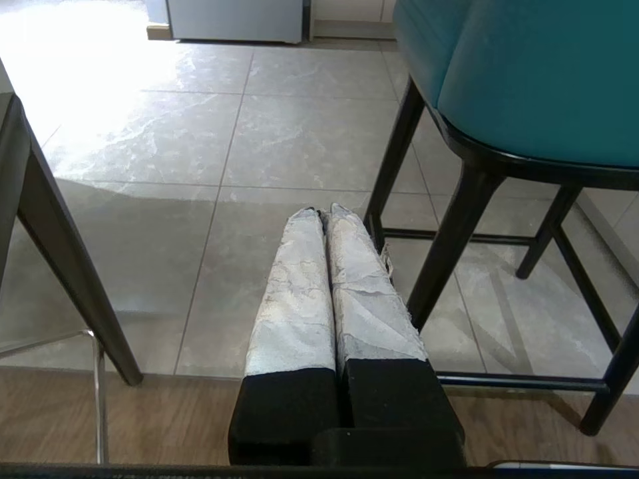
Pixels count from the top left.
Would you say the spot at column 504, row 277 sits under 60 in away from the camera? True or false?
true
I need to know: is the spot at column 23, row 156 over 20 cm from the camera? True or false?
true
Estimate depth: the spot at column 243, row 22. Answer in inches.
75.8 in
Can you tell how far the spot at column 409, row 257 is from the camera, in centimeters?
105.3 cm
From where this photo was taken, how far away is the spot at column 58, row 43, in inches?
73.9 in
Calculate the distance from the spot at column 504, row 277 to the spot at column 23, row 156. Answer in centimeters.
97.7 cm
